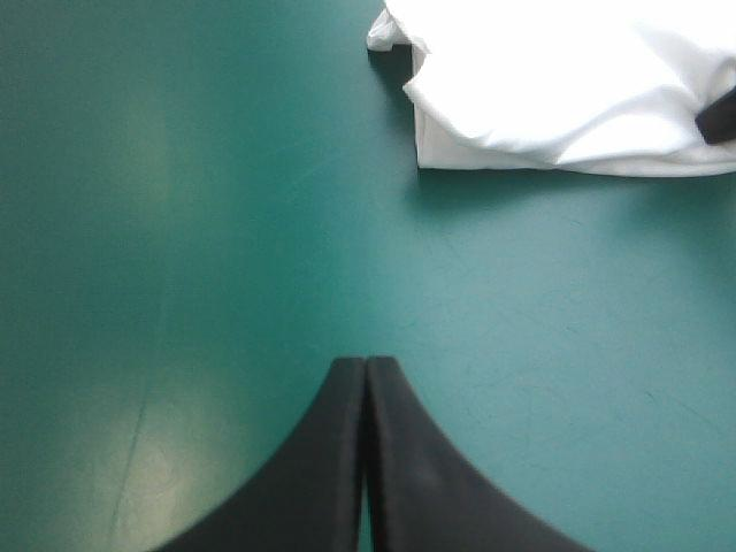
Depth estimate for the point at x=577, y=59, please. Give it in meters. Roughly is fine. -> Approximately 0.43 meters.
Between the point at x=401, y=63 and the point at x=500, y=390, what's closest to the camera? -> The point at x=500, y=390.
i need the depth for the point at x=127, y=239
Give it in meters. Roughly is fine. -> Around 0.42 meters.
Give me the range from the camera to the point at x=473, y=437. Give it in meters. Roughly is fine. -> Looks like 0.36 meters.
i need the depth for the point at x=313, y=144
Give it in meters. Roughly is fine. -> Somewhere near 0.43 meters.
depth from camera for the point at x=184, y=476
Give it in meters. Roughly is fine. -> The depth is 0.37 meters.
Give me the direct distance from the point at x=184, y=476 to the point at x=401, y=63. Give it in meters. Roughly is fine. -> My estimate is 0.34 meters.
